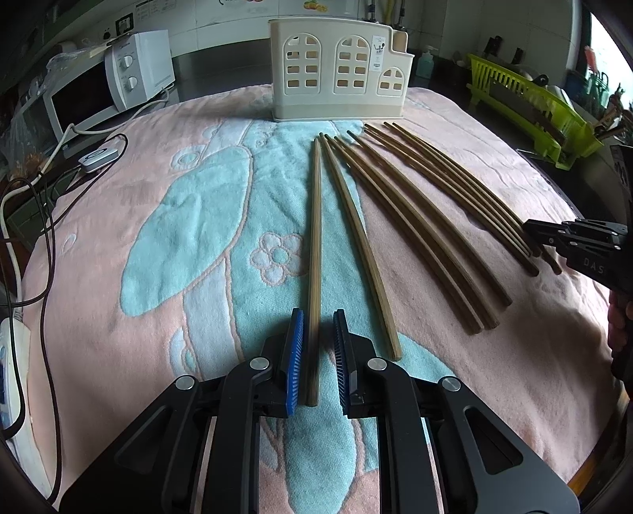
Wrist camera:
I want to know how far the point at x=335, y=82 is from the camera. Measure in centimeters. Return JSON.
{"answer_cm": 25.0}
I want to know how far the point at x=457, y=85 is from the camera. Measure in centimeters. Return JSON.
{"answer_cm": 68.4}
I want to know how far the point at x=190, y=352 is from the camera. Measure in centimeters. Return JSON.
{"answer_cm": 11.2}
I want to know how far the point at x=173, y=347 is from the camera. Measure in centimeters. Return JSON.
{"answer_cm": 11.2}
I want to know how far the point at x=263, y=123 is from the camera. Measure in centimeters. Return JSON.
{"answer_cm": 28.0}
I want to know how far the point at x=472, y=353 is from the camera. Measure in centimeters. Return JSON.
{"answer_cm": 11.6}
